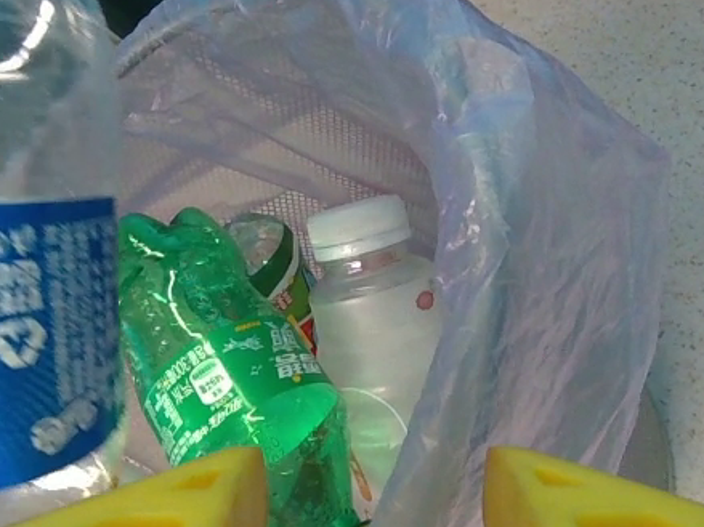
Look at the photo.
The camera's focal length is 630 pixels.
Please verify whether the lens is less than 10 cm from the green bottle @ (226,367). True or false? false
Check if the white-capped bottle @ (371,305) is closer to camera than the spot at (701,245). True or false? true
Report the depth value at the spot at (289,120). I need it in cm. 26.1 cm
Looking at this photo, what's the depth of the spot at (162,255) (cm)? 23.4 cm
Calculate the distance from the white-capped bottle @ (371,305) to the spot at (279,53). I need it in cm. 9.8 cm
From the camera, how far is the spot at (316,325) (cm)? 25.5 cm
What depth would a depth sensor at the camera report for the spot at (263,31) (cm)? 21.9 cm
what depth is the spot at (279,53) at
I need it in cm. 22.7 cm
